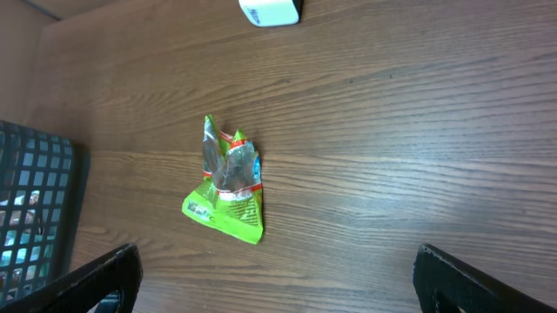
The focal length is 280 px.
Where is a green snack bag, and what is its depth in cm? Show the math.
Pixel: (223, 203)
Edges: (219, 229), (244, 134)
Size in the image = √((244 - 219)² + (229 - 134)²) = 98 px
Real size ≈ 15.2 cm
Distance from the camera = focal length · real size / size in the image = 280 · 15.2 / 98 = 43.4 cm
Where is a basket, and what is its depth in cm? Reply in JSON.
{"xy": [43, 162], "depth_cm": 54.6}
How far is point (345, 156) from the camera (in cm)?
38.4
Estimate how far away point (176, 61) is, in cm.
56.5
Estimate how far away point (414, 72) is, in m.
0.360
